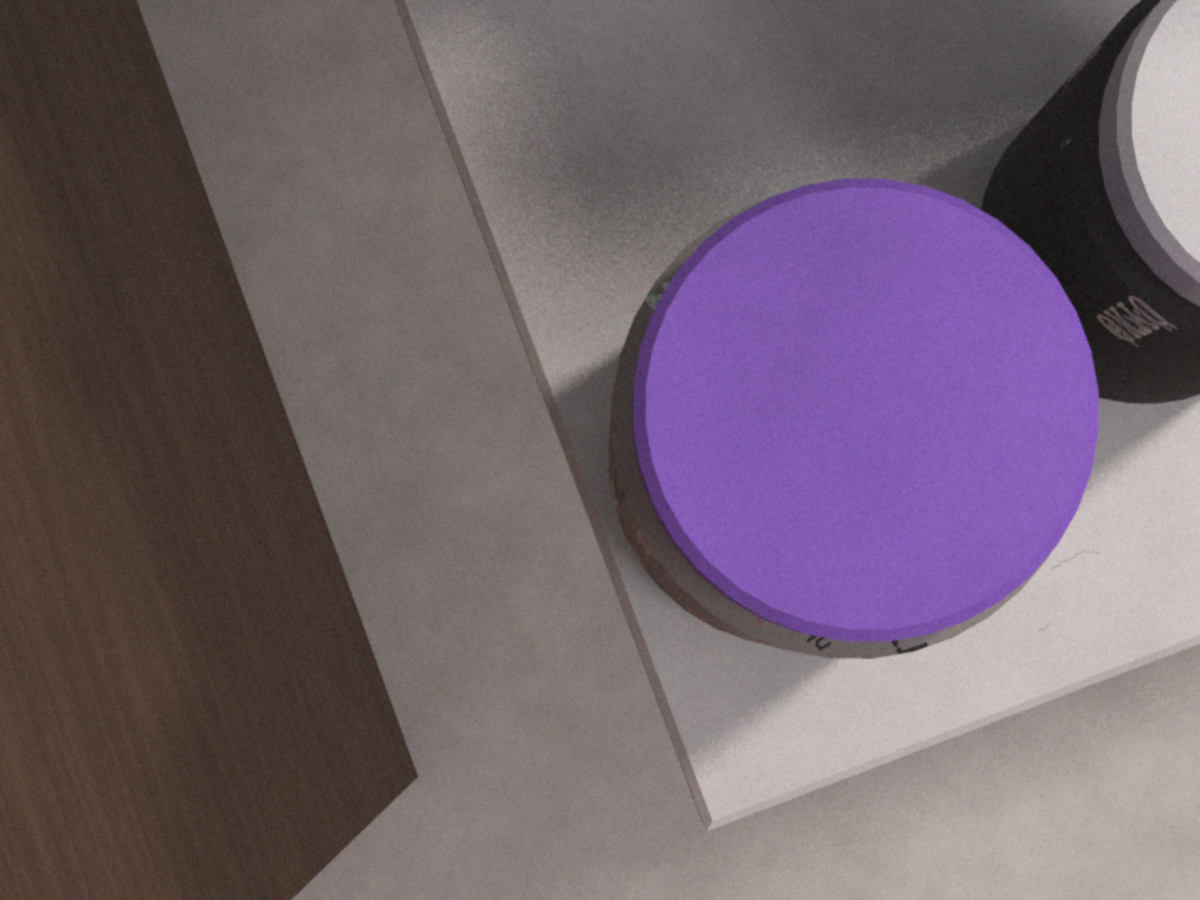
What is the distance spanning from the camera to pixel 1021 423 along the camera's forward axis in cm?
29.5

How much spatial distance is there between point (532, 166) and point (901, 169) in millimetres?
84

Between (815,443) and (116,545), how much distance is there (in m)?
0.408

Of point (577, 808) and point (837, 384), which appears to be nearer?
point (837, 384)

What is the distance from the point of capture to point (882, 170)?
41.7cm

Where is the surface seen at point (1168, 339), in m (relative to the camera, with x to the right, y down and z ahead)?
(0.104, -0.020, 0.336)

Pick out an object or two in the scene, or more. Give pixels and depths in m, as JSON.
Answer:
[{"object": "jar", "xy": [851, 420], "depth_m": 0.295}]

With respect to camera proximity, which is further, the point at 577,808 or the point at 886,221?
the point at 577,808

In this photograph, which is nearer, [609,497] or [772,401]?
[772,401]

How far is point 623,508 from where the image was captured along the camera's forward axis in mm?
346

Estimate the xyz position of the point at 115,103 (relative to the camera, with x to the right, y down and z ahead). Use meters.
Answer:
(-0.265, -0.190, 1.005)

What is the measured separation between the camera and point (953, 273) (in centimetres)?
29.7

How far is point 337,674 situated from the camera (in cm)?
103.5

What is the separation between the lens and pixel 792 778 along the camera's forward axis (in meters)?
0.406

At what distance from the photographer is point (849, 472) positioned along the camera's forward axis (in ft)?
0.966

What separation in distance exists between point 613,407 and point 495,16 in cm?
14.2

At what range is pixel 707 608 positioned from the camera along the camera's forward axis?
31.2 centimetres

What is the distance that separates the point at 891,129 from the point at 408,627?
0.851 meters
